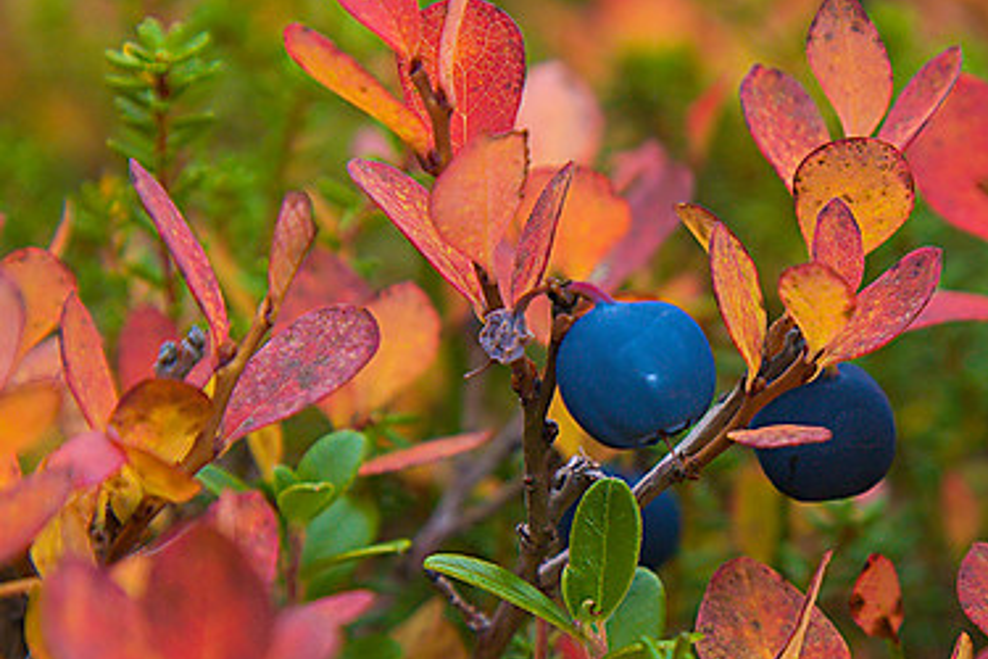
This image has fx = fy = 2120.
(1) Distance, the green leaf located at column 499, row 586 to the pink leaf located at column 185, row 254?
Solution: Best guess: 0.026 m.
